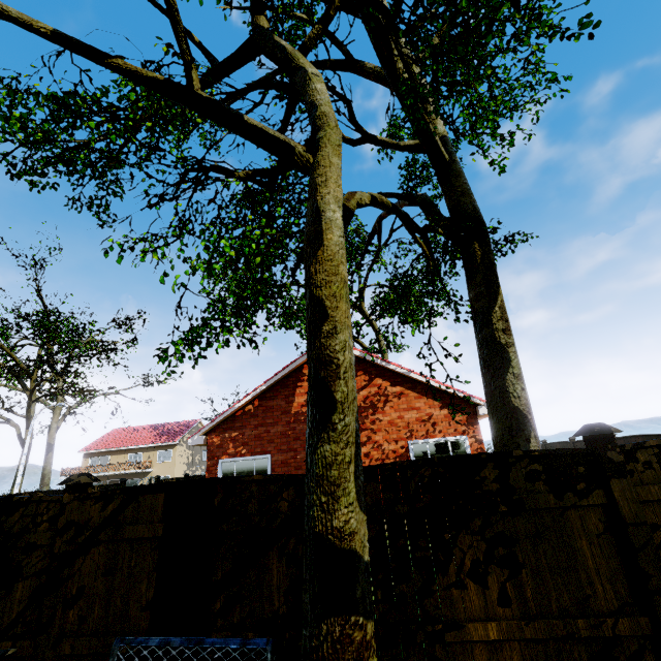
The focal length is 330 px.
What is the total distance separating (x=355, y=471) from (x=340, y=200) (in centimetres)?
244

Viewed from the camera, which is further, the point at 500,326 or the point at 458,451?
the point at 458,451

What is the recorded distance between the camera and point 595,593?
10.1ft

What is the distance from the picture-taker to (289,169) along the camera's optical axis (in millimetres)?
4473

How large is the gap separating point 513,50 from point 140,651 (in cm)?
808

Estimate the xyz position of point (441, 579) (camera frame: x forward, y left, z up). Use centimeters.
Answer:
(327, -110, -247)

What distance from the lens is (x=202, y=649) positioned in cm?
333

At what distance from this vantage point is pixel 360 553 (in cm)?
209

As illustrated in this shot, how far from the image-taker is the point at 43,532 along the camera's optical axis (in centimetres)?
401

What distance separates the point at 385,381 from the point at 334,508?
10.6m

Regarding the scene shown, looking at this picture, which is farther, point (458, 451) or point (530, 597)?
point (458, 451)

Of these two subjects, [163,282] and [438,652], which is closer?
[438,652]

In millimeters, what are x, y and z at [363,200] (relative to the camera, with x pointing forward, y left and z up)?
(4332, -426, 1699)

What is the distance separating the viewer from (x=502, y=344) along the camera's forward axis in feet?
23.4

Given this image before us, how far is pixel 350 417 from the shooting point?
2.36 metres

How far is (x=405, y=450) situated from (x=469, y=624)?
341 inches

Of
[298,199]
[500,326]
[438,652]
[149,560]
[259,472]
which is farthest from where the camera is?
[259,472]

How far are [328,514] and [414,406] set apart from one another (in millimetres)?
10493

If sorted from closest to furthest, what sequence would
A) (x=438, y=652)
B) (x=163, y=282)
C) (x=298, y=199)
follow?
(x=438, y=652)
(x=163, y=282)
(x=298, y=199)

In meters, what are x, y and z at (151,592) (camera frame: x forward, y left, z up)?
(3.61, 1.96, -2.86)

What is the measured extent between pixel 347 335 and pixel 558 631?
3.32 m

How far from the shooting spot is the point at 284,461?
12008mm

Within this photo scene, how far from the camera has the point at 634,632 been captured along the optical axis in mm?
2908
